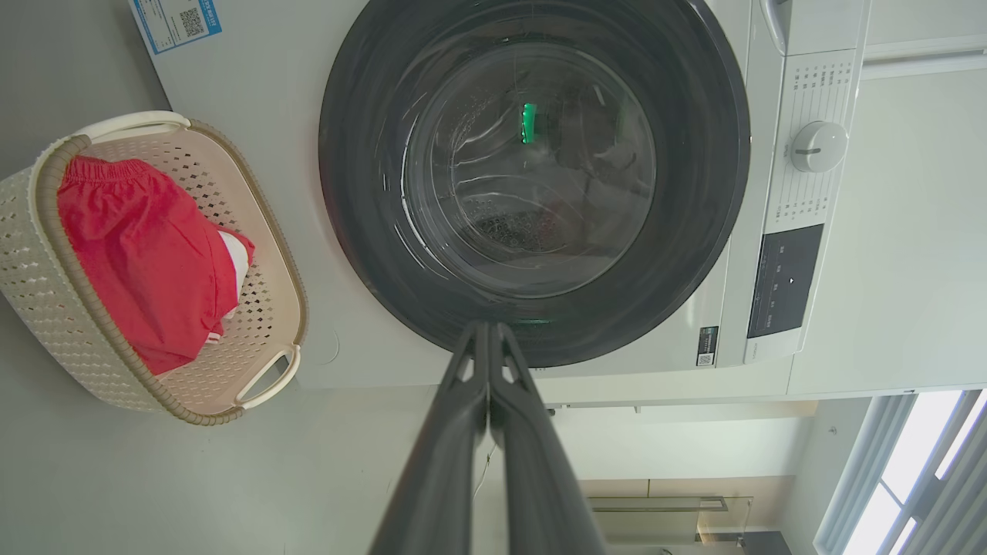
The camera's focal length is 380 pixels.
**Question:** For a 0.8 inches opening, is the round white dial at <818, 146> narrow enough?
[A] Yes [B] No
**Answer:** [B] No

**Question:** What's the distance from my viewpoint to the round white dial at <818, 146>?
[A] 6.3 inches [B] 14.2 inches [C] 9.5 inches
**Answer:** [B] 14.2 inches

